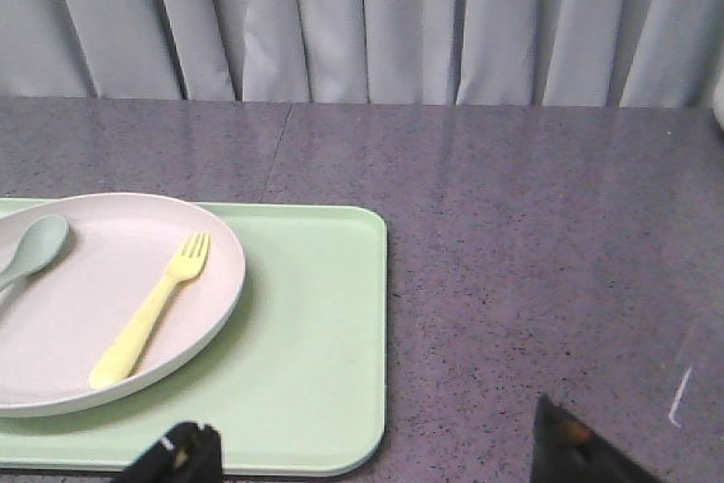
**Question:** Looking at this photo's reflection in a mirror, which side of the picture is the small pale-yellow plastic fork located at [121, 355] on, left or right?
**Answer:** right

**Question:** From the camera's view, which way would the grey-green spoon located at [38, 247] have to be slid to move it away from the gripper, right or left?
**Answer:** left

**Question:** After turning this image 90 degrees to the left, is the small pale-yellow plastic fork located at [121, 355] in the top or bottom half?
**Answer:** bottom

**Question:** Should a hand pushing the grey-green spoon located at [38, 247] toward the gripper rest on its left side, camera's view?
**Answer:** yes

